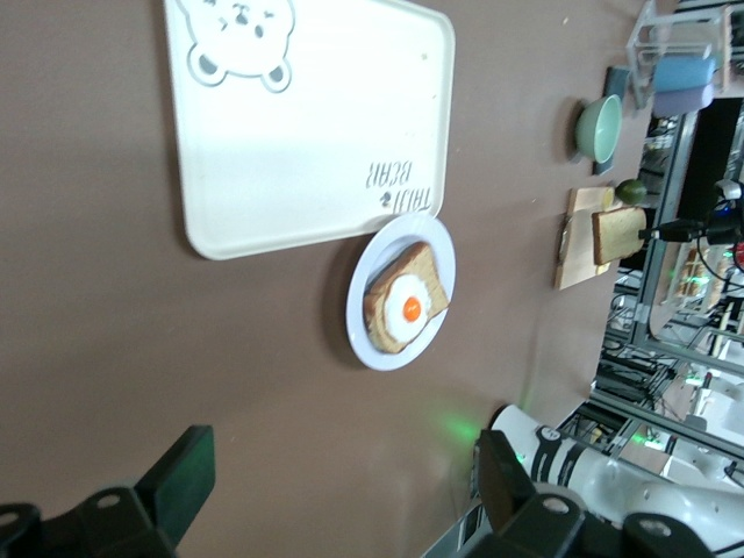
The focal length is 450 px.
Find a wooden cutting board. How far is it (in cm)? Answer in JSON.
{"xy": [577, 267], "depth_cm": 111.2}
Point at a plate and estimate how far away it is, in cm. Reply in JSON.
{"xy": [407, 229], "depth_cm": 58.9}
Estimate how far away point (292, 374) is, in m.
0.55
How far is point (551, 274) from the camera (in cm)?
104.4
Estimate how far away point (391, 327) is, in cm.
58.7
